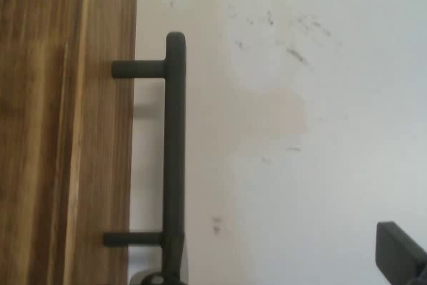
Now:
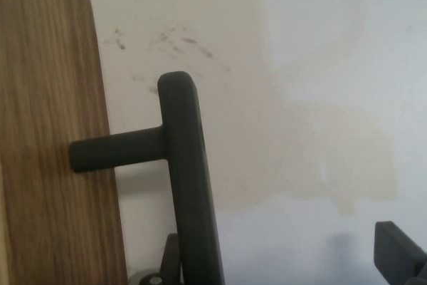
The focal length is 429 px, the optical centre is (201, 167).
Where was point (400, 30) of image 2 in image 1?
out of view
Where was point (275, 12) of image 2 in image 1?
[377, 12]
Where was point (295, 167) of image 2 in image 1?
[382, 106]
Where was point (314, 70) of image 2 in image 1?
[399, 49]
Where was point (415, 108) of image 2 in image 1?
out of view
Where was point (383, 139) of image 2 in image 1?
out of view
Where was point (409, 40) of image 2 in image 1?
out of view
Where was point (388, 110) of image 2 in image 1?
out of view
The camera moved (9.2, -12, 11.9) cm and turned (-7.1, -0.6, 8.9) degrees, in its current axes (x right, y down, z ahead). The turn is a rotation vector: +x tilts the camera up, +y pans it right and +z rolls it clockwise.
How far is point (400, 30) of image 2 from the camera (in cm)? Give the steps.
Match in image 1: out of view, so can't triangulate
Depth ≈ 23.3 cm
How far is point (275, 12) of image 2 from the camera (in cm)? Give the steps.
Match in image 1: (377, 12)
Lens distortion: small
Corrected for the turn = (377, 12) rotated by (7.1, 0.6, -8.9) degrees = (361, -80)
Parallax in y = -80 - 12 = -92 px
Pixels from centre = -80 - 167 = -247 px
Depth = (focal length * move down - pixels from centre * move ahead) / parallax = (429 * (-12) - (-247) * 11.9) / (-92) = (-5148 - (-2939.3)) / (-92) = -2208.7 / (-92) = 24.0 cm
